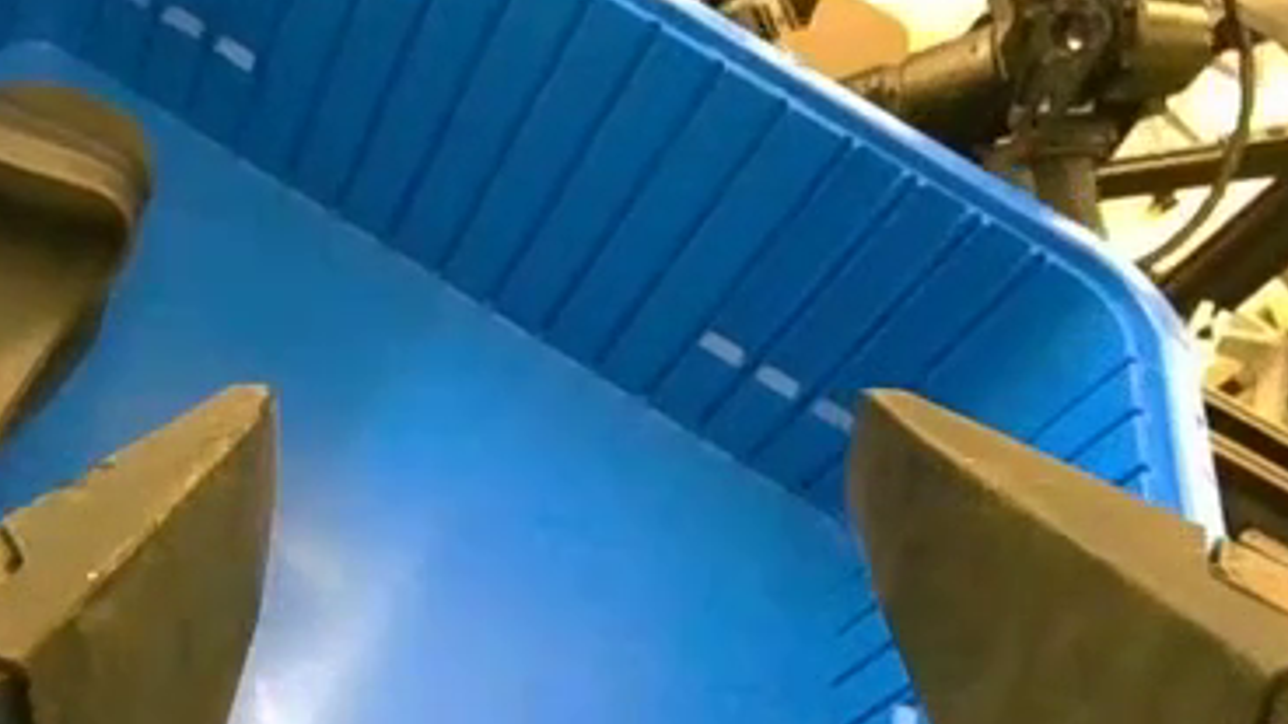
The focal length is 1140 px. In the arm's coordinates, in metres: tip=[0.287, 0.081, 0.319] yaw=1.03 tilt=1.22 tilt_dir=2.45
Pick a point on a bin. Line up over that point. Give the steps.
Bin: at (551, 624)
Going straight down, the gripper lands: below the picture
Gap right in the picture ≈ 0.145 m
Gap up in the picture ≈ 0.184 m
Picture right, in the arm's axes = (cos(yaw), sin(yaw)) = (cos(1.03), sin(1.03)) = (0.515, 0.857)
Picture up, in the arm's axes = (-sin(yaw), cos(yaw)) = (-0.857, 0.515)
Move = gap right × picture right + gap up × picture up = 0.145 × (0.515, 0.857) + 0.184 × (-0.857, 0.515) = (-0.083, 0.219) m
Target = tip + move = (0.287, 0.081) + (-0.083, 0.219) = (0.204, 0.300) m
Length of the move = √((-0.083)² + 0.219²) = 0.234 m
Lined up before moving (within 0.02 m)? 0.234 ≥ 0.02, so no
